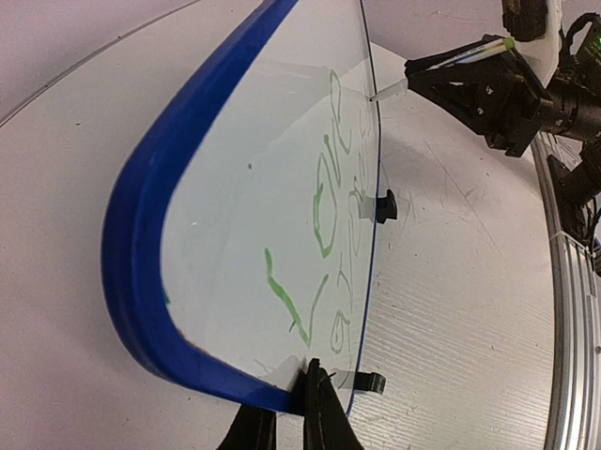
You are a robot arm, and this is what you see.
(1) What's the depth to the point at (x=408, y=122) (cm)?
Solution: 41.5 centimeters.
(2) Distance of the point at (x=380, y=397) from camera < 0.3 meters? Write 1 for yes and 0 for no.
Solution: 1
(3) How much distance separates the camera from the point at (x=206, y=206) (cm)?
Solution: 4.6 centimeters.
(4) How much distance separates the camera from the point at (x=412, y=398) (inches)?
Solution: 8.6 inches.
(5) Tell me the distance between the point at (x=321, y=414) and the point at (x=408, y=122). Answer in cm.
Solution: 42.2 centimeters.
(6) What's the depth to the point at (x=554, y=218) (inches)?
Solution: 15.5 inches.
